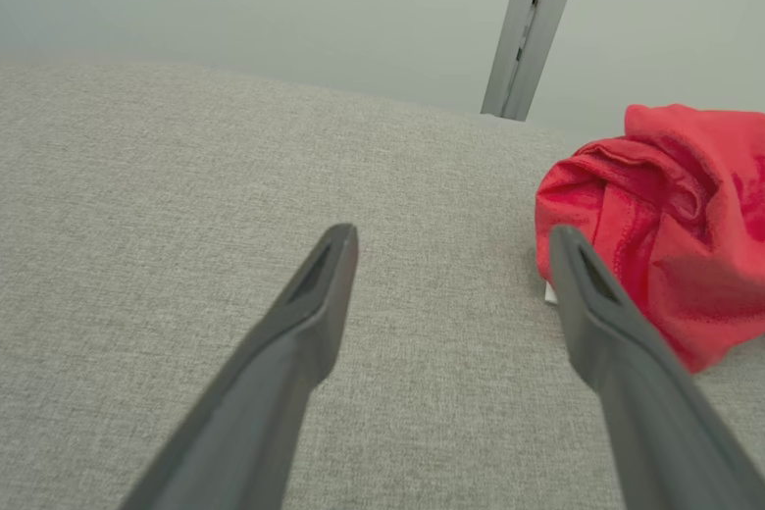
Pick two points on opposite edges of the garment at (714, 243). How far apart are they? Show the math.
Real size: about 11.1 cm
Edges: (703, 111), (724, 355)
Size in the image = sqrt((724 - 703)^2 + (355 - 111)^2) = 245 px
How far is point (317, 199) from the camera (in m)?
0.271
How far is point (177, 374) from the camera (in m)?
0.176
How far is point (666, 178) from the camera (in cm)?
21.2
